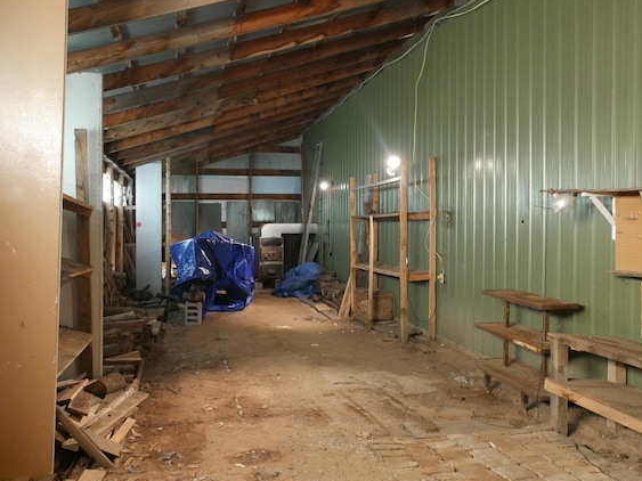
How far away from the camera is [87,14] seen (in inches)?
145

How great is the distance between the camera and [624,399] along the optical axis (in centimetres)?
297

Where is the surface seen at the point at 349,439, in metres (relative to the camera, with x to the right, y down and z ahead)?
(0.19, 1.35, 3.40)

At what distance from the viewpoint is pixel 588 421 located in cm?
343

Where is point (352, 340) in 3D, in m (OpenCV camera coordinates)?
(0.42, 1.31, 6.56)

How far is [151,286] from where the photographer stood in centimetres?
988

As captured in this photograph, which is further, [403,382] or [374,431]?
[403,382]

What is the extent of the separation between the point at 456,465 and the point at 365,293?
4.77 m

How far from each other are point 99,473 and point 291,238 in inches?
381

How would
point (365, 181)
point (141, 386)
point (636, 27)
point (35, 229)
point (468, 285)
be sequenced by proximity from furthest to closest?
point (365, 181), point (468, 285), point (141, 386), point (636, 27), point (35, 229)

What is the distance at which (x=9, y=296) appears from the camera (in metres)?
2.61

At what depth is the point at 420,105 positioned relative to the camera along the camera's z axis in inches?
255

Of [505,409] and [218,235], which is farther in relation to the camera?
[218,235]

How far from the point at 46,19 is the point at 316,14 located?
9.12 ft

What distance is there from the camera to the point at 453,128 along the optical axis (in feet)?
18.8

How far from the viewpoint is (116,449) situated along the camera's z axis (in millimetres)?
3058

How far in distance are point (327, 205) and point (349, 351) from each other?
546 centimetres

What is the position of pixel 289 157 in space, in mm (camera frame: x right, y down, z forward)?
(-881, -2287, 13742)

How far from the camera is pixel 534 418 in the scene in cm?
372

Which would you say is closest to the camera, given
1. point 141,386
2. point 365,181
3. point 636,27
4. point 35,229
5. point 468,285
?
point 35,229

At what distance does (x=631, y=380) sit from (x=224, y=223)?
36.2 ft

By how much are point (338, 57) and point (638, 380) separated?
18.3 ft

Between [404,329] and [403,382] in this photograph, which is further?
[404,329]
